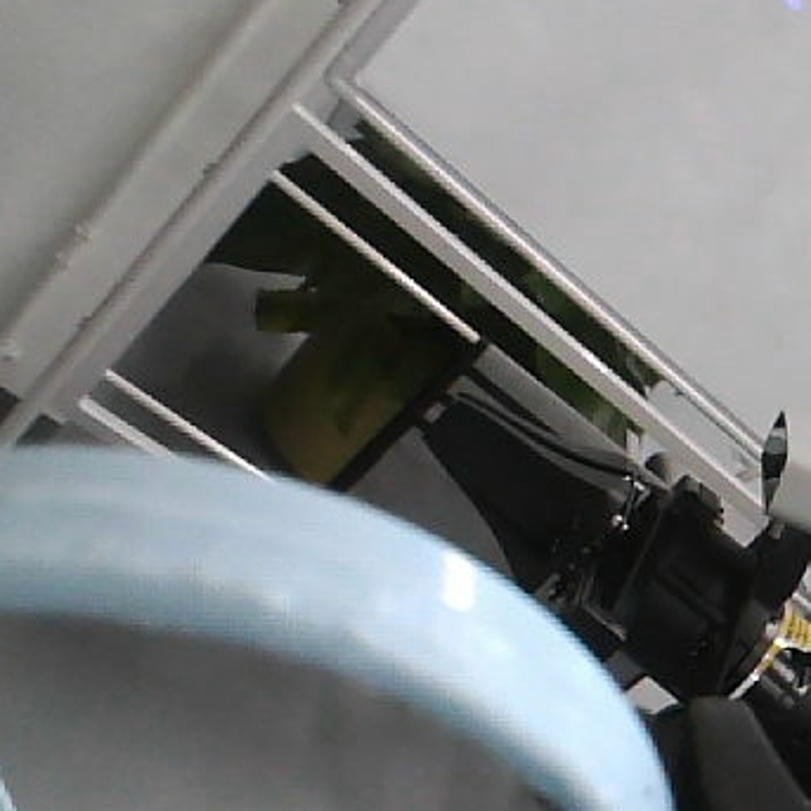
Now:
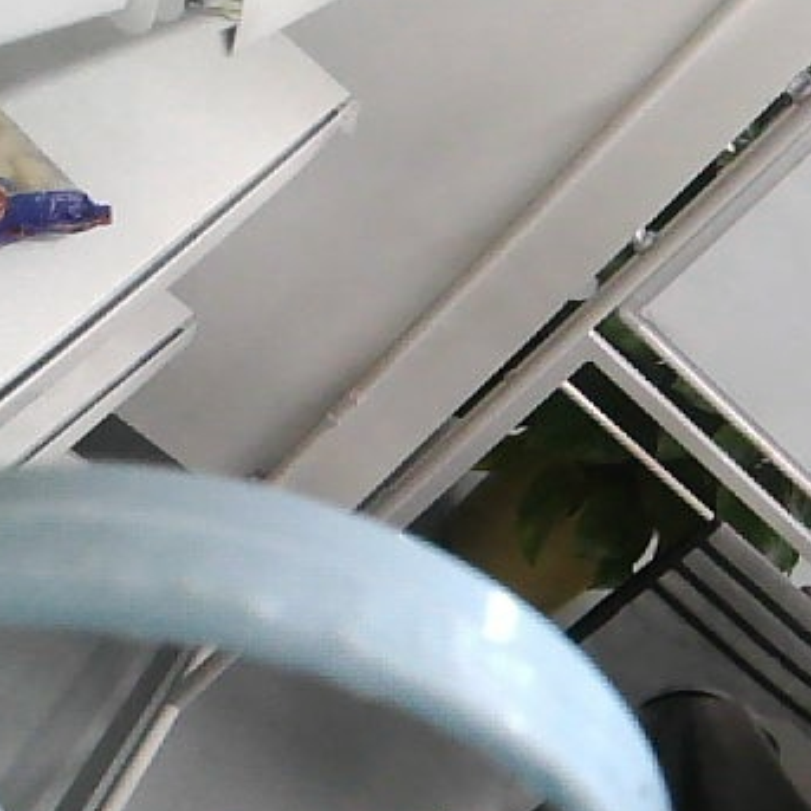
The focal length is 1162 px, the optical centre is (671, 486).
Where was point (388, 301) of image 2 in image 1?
[108, 110]
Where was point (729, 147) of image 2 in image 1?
out of view
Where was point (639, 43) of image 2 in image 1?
out of view
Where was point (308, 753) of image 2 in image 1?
[67, 641]
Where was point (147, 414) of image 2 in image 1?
out of view
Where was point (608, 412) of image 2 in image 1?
[357, 223]
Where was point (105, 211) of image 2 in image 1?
out of view
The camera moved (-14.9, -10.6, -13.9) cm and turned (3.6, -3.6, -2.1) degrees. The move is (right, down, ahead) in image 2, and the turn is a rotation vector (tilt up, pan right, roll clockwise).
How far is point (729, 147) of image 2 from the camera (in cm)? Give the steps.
Match in image 1: out of view, so can't triangulate
Depth by eye ≈ 132.2 cm
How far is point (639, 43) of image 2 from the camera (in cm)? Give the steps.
Match in image 1: out of view, so can't triangulate
Depth by eye ≈ 125.9 cm
